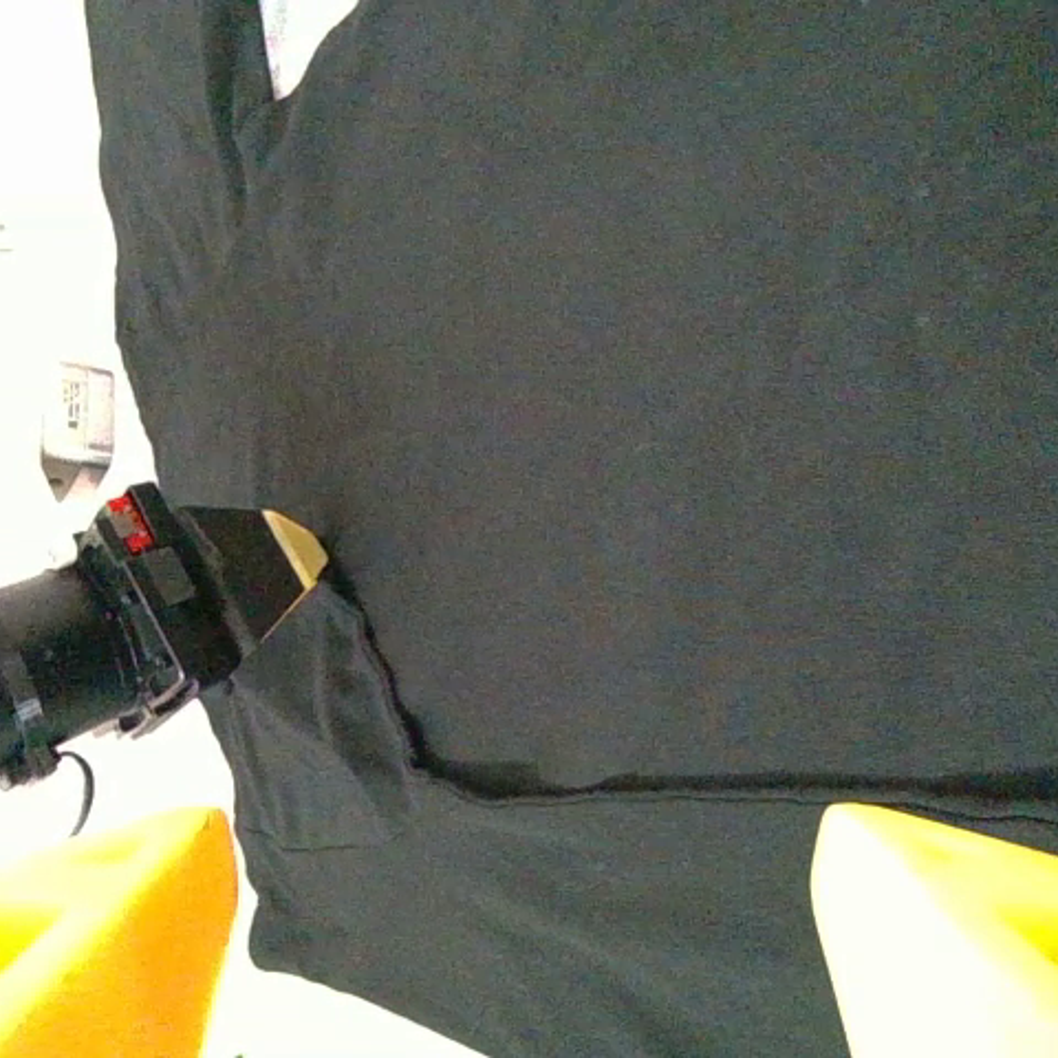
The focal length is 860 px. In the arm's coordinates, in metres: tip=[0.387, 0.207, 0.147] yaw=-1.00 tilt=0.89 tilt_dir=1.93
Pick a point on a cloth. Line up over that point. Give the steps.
Cloth: at (686, 441)
Spot straight below the gripper: (1009, 582)
Gap right in the picture ≈ -0.081 m
Gap up in the picture ≈ 0.016 m
Picture right, in the arm's axes = (cos(yaw), sin(yaw)) = (cos(-1.00), sin(-1.00)) = (0.540, -0.841)
Picture up, in the arm's axes = (-sin(yaw), cos(yaw)) = (0.841, 0.540)
Move = gap right × picture right + gap up × picture up = -0.081 × (0.540, -0.841) + 0.016 × (0.841, 0.540) = (-0.030, 0.077) m
Target = tip + move = (0.387, 0.207) + (-0.030, 0.077) = (0.357, 0.284) m
Length of the move = √((-0.030)² + 0.077²) = 0.083 m
Lined up before the move (within 0.02 m)? 0.083 ≥ 0.02, so no
